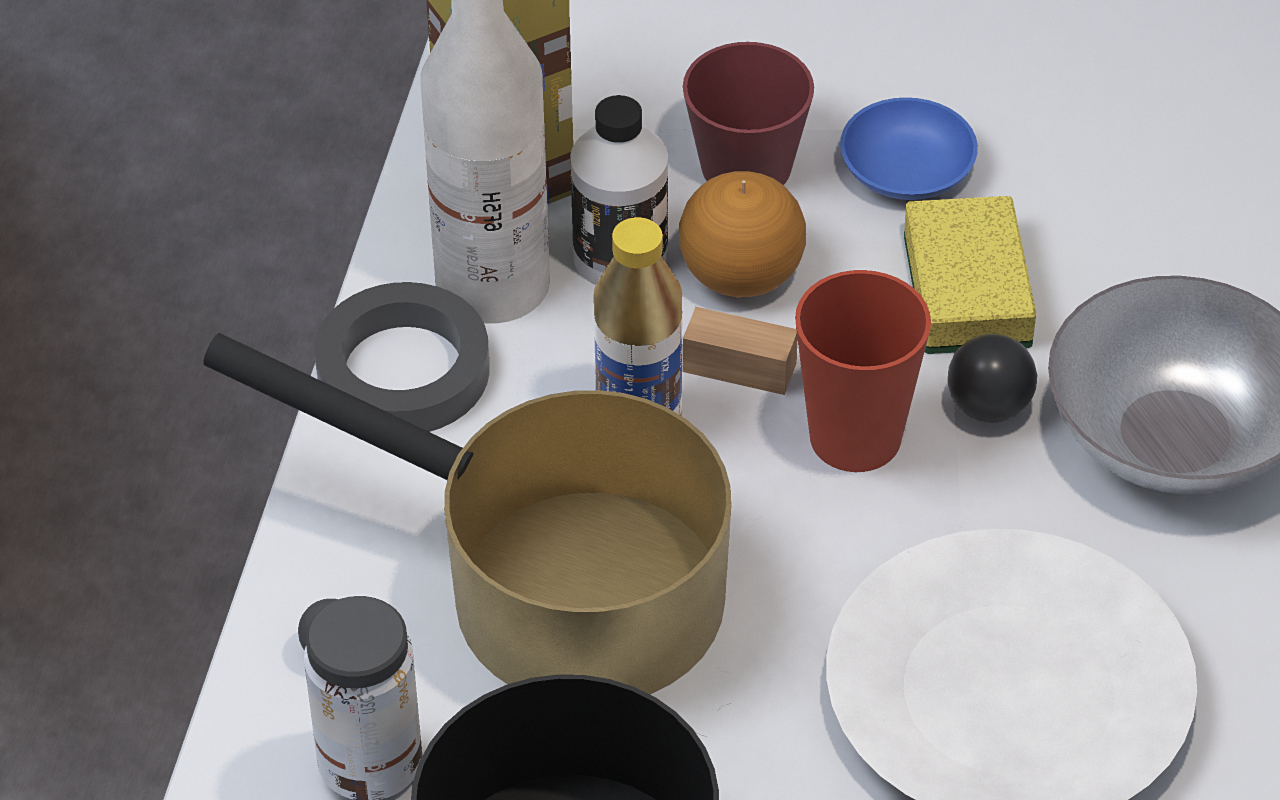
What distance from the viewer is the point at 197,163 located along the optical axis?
3517 mm

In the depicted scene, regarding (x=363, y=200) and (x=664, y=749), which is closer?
(x=664, y=749)

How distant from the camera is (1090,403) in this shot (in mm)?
2186

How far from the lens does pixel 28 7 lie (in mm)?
3674

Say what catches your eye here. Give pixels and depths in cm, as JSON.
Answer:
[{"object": "bowl", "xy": [1172, 383], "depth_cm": 220.9}, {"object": "block", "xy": [740, 350], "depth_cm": 219.2}]

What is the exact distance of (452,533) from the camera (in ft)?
6.61

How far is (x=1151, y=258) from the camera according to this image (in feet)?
7.51

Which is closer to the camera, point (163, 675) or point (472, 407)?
point (472, 407)

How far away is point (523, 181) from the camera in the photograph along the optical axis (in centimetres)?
216.6

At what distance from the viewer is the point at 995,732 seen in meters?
2.03

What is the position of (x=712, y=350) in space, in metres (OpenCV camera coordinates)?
(0.046, -0.032, 2.199)

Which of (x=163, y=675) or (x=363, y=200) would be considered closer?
(x=163, y=675)

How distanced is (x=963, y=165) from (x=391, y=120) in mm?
1325

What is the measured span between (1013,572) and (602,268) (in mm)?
355

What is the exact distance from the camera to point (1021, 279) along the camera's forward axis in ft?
7.32

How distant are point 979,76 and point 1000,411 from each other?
13.23 inches

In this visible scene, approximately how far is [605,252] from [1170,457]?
0.39 metres

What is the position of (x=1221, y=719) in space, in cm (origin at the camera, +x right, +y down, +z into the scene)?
(34.5, 19.0, 204.1)
